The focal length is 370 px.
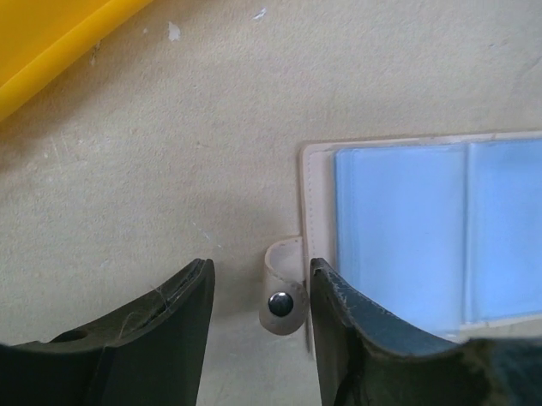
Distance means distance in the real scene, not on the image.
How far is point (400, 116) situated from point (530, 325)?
147mm

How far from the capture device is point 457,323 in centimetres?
19.6

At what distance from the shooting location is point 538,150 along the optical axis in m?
0.192

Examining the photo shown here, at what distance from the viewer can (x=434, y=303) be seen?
191 millimetres

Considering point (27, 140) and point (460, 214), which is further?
point (460, 214)

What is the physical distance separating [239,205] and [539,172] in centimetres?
16.3

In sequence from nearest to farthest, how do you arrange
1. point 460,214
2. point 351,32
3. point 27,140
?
point 27,140 < point 351,32 < point 460,214

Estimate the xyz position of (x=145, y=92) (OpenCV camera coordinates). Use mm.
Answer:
(-51, -45, 150)

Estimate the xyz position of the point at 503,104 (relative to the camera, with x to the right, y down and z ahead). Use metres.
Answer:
(0.119, -0.051, 0.185)

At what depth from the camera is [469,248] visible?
0.190 metres

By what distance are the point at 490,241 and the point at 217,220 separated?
0.474ft

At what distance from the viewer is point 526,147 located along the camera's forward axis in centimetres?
19.0

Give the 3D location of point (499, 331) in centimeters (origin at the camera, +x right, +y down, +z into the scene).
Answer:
(12.9, 7.2, 20.3)

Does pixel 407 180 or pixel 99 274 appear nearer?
pixel 99 274

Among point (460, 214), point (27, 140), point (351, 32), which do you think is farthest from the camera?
point (460, 214)

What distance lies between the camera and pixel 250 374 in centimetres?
17.6

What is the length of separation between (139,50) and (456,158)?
0.507ft

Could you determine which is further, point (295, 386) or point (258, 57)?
point (295, 386)

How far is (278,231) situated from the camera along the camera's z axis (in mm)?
169

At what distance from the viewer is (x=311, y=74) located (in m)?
0.163

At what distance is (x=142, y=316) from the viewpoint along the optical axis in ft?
0.280

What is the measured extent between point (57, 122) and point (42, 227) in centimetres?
4.2

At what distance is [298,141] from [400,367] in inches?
5.18
